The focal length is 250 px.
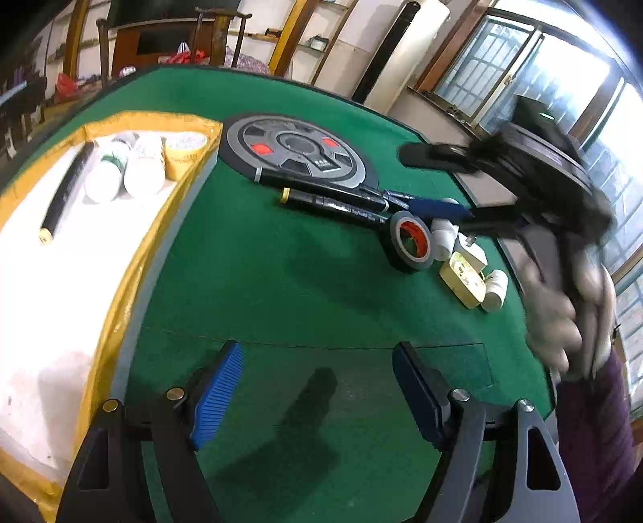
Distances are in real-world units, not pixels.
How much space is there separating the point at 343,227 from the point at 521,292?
0.367 m

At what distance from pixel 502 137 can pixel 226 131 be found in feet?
0.981

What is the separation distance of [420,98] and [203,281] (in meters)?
2.152

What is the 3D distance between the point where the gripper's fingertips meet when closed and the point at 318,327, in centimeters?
3.3

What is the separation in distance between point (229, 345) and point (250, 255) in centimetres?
8.5

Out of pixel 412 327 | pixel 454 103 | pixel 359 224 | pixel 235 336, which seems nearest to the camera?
pixel 235 336

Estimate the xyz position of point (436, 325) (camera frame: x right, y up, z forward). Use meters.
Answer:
(0.112, -0.046, 0.209)

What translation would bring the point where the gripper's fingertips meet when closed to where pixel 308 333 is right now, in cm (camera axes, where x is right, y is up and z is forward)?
(-0.5, -0.2, 2.8)

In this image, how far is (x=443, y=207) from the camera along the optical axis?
222 millimetres

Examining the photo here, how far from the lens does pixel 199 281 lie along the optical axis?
14.8cm

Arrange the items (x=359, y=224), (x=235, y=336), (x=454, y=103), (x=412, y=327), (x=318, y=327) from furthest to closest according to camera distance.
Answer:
(x=454, y=103) → (x=359, y=224) → (x=412, y=327) → (x=318, y=327) → (x=235, y=336)

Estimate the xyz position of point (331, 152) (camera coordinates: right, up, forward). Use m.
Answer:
(0.020, 0.176, 0.317)

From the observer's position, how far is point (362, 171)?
32.0cm

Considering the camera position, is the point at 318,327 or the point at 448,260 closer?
the point at 318,327

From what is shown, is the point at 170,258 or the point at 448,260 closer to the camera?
the point at 170,258

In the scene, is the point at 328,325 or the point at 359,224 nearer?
the point at 328,325

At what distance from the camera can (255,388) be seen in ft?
0.414

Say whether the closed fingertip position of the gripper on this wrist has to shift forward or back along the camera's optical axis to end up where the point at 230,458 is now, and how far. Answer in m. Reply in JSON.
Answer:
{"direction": "back", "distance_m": 0.032}

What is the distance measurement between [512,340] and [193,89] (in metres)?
0.682

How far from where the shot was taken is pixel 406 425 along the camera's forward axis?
0.144 metres

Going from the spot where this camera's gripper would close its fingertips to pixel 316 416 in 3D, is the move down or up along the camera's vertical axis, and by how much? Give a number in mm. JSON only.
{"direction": "down", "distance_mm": 48}

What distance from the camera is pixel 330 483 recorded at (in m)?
0.107

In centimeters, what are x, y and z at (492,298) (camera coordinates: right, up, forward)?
(21.0, -2.5, 23.9)

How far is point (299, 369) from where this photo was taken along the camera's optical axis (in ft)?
0.468

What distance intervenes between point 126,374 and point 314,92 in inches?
28.00

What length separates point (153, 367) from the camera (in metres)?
0.108

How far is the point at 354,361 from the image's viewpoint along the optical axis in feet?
0.522
